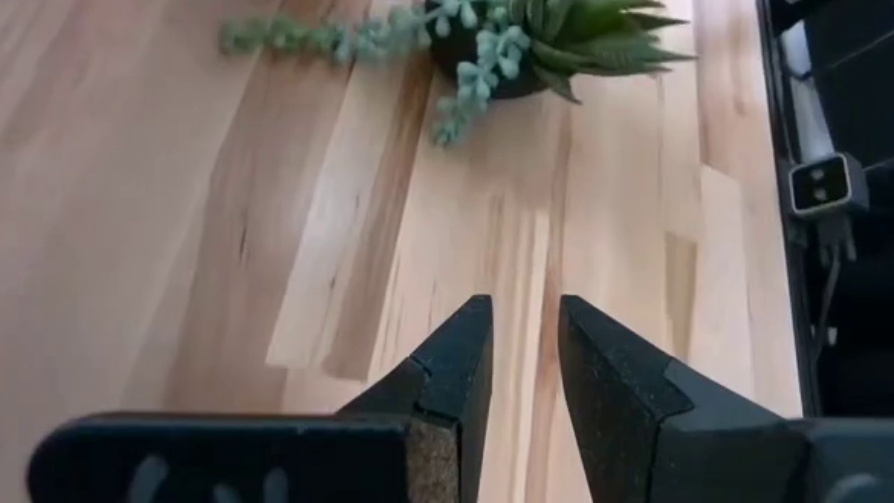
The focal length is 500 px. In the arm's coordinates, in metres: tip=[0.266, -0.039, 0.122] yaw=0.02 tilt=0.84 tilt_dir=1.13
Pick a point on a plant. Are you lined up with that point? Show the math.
Plant: at (382, 38)
Spot straight below the gripper: (374, 374)
Error right in the image ≈ -0.018 m
Error up in the image ≈ 0.162 m
Image right, in the arm's axes = (cos(yaw), sin(yaw)) = (cos(0.02), sin(0.02)) = (1.000, 0.020)
Image up, in the arm's axes = (-sin(yaw), cos(yaw)) = (-0.020, 1.000)
Move = error right * image right + error up * image up = -0.018 * (1.000, 0.020) + 0.162 * (-0.020, 1.000) = (-0.021, 0.162) m
Target = tip + move = (0.266, -0.039) + (-0.021, 0.162) = (0.245, 0.123) m
Length of the move = sqrt((-0.021)^2 + 0.162^2) = 0.163 m
Lined up (within 0.02 m)? 0.163 >= 0.02, so no
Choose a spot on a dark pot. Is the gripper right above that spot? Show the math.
Dark pot: at (454, 49)
Spot straight below the gripper: (374, 374)
Error right in the image ≈ 0.017 m
Error up in the image ≈ 0.158 m
Image right, in the arm's axes = (cos(yaw), sin(yaw)) = (cos(0.02), sin(0.02)) = (1.000, 0.020)
Image up, in the arm's axes = (-sin(yaw), cos(yaw)) = (-0.020, 1.000)
Move = error right * image right + error up * image up = 0.017 * (1.000, 0.020) + 0.158 * (-0.020, 1.000) = (0.014, 0.158) m
Target = tip + move = (0.266, -0.039) + (0.014, 0.158) = (0.280, 0.119) m
Length of the move = sqrt(0.014^2 + 0.158^2) = 0.159 m
Lined up (within 0.02 m)? 0.159 >= 0.02, so no
